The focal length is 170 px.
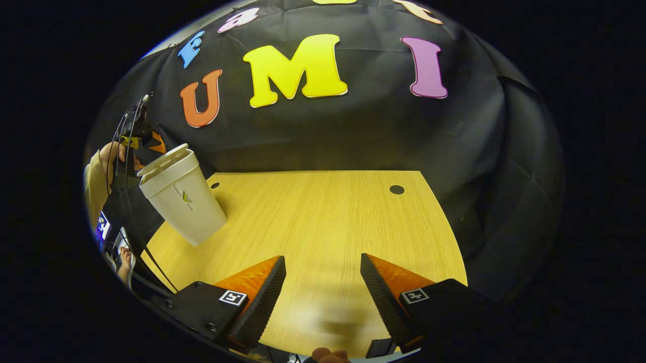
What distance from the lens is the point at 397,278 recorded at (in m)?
0.093

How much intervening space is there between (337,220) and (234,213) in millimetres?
371

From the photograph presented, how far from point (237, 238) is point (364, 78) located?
69.5 centimetres

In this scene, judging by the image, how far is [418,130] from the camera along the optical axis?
0.484 metres

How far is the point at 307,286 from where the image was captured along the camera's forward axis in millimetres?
291

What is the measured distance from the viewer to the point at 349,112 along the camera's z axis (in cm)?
48.8

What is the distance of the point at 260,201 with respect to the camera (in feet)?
1.861

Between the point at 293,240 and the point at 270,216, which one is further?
the point at 270,216

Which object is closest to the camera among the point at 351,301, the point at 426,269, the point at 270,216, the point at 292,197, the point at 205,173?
the point at 351,301

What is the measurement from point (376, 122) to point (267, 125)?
0.409 m

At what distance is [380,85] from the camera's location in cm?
40.2

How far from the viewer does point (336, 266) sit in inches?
13.02

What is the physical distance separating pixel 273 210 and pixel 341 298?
1.220 ft

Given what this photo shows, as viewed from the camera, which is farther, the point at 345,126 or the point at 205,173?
the point at 205,173

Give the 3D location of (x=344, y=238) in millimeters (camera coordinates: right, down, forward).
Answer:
(54, 153, 399)

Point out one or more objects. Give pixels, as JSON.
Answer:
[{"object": "bin", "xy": [181, 199]}]

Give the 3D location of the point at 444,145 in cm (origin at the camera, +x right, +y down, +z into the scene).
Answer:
(47.3, -18.1, 49.0)

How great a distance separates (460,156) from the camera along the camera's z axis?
48.5 centimetres
